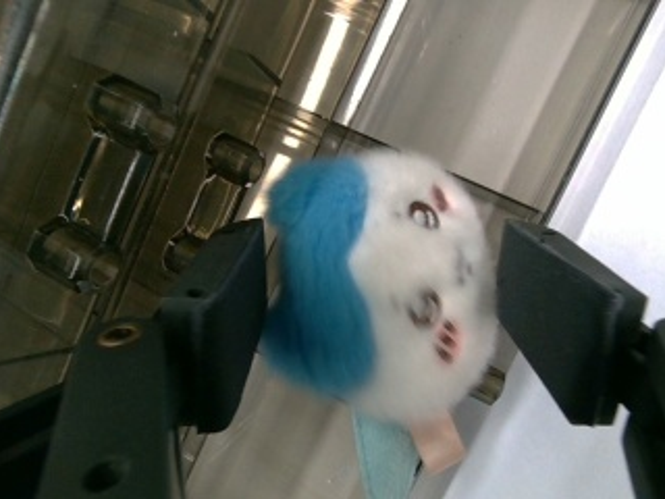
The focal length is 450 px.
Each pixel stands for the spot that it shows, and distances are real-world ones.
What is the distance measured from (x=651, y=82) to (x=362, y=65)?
87 mm

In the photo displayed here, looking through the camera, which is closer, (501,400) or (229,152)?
(229,152)

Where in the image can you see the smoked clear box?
(171,134)

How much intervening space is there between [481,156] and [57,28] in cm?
11.3

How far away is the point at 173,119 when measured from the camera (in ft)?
0.246

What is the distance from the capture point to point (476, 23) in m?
0.141

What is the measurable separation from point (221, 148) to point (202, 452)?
4.47 inches

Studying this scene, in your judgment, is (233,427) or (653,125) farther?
(233,427)

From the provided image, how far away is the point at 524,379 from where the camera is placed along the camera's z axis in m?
0.134

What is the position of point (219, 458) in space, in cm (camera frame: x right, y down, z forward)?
(-4.0, 7.4, 16.1)

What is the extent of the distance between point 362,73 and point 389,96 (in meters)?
0.013

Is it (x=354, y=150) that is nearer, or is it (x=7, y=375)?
(x=7, y=375)

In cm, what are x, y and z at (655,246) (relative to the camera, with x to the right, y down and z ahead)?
(9.3, -0.1, 12.5)

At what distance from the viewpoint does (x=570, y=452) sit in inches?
5.11

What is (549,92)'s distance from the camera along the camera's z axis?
13.4cm

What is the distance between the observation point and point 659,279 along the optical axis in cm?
12.4

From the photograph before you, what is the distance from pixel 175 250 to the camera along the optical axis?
0.107m

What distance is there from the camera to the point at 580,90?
0.132 meters
